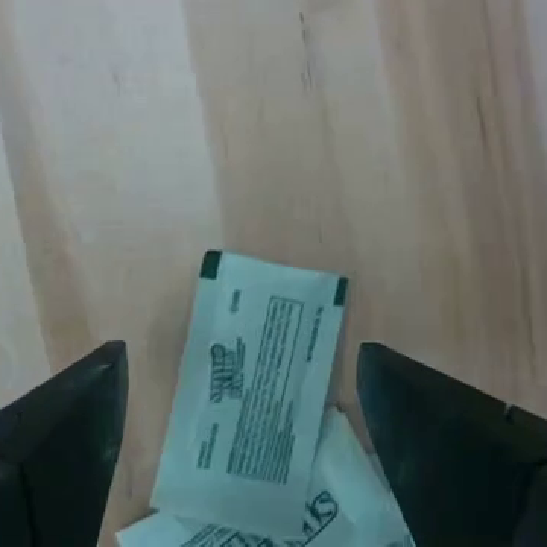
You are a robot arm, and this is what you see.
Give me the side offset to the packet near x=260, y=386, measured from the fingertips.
For the packet near x=260, y=386: 0.4 centimeters right.
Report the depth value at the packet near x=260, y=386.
It's roughly 11.5 centimeters from the lens.
